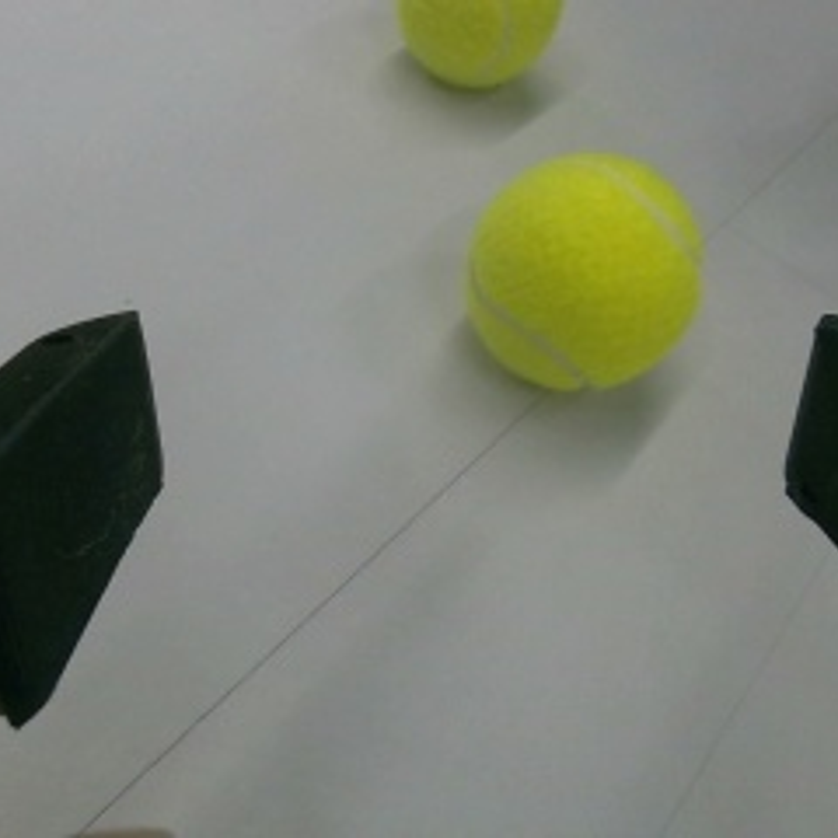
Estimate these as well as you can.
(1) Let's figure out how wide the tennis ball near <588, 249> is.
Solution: 6.0 cm
